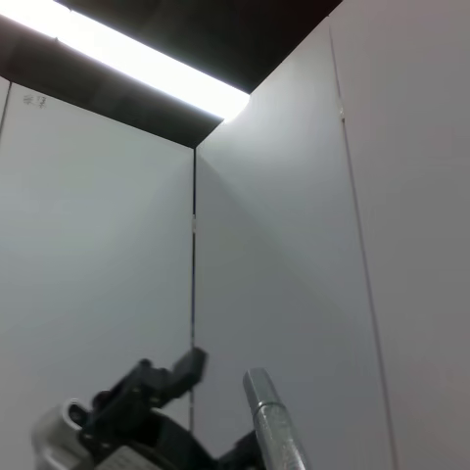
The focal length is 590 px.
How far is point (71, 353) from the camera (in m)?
0.954
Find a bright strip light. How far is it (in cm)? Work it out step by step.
Pixel: (138, 69)
Edges: (102, 64), (118, 32)
Span in pixels = √((118 − 102)² + (64 − 32)²) = 36 px
Physical span ≈ 16.7 cm
Depth = focal length × physical span / span in pixels = 590 × 16.7 / 36 = 273.7 cm
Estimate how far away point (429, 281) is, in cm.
65.4
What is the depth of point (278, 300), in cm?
88.3
